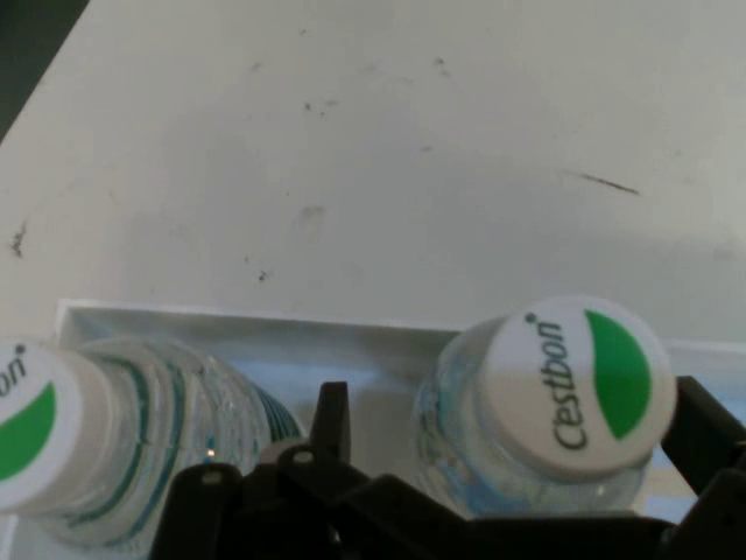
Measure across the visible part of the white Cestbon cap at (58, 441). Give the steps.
Real span ≈ 2.8 cm
Edges: (58, 349), (58, 505)
Apparent span = 505 - 349 = 156 px
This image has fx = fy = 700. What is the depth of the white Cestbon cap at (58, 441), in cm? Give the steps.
Distance = focal length · real span / apparent span = 700 · 2.8 / 156 = 12.6 cm
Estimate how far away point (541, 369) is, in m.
0.121
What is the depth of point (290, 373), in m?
0.311
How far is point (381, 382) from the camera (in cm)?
30.7
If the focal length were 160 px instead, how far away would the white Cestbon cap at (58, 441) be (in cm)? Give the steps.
Distance = focal length · real span / apparent span = 160 · 2.8 / 156 = 2.9 cm
